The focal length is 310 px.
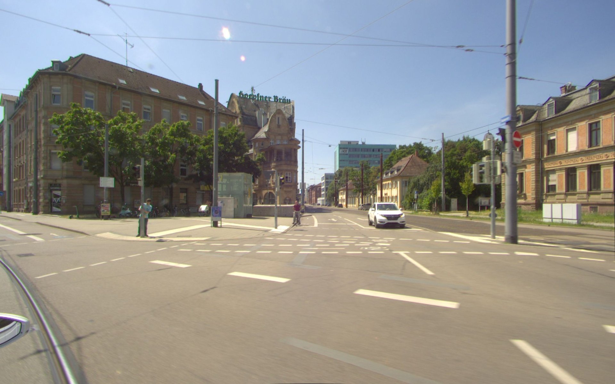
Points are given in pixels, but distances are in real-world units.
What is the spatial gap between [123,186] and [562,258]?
121ft

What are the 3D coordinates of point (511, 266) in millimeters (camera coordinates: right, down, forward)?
(4717, 1525, 7279)

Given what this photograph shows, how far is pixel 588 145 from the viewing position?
32.1m

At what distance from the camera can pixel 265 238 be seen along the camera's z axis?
15.2m

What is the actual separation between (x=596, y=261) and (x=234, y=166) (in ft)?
133

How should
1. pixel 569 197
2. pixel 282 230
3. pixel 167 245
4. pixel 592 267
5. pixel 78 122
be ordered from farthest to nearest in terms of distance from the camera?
pixel 569 197 → pixel 78 122 → pixel 282 230 → pixel 167 245 → pixel 592 267

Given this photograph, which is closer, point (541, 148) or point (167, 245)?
point (167, 245)

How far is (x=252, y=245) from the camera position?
12.0 m

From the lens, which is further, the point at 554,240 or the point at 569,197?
the point at 569,197

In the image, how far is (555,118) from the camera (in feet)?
116

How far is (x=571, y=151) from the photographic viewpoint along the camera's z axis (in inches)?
1348

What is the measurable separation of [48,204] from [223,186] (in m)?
21.7

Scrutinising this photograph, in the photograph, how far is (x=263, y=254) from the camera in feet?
30.8

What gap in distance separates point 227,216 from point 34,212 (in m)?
23.3

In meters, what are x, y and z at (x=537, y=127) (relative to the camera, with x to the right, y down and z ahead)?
(27.83, -8.23, 38.06)

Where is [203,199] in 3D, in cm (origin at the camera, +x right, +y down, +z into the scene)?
(-1629, 26, 4891)

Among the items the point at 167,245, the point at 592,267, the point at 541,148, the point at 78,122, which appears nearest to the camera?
the point at 592,267

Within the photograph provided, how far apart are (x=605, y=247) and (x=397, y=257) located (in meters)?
8.84

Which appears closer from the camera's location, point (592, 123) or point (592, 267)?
point (592, 267)

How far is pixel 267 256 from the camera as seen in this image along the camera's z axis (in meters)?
9.11

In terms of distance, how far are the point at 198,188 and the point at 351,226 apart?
32601 millimetres

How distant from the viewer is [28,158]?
139ft

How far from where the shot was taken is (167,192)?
44684mm
